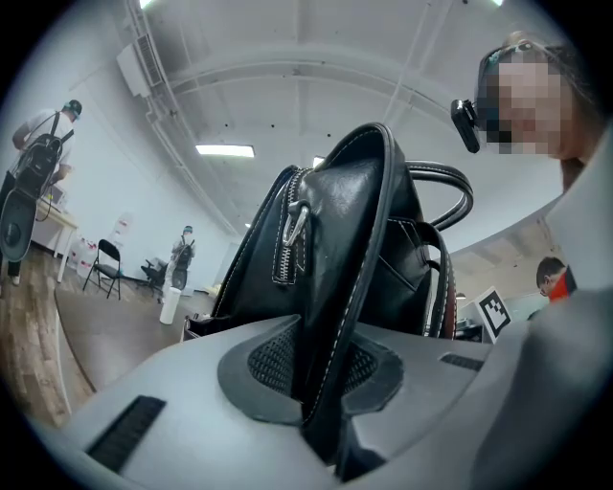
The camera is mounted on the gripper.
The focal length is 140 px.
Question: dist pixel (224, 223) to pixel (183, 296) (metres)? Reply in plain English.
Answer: The straight-line distance between pixel (224, 223) and pixel (183, 296) is 2.88 m.

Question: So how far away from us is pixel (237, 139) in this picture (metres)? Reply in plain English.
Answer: The distance between the lens and pixel (237, 139) is 2.72 m.

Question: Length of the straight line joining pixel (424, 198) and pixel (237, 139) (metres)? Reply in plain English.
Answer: The real-world distance between pixel (424, 198) and pixel (237, 139) is approximately 4.54 m.

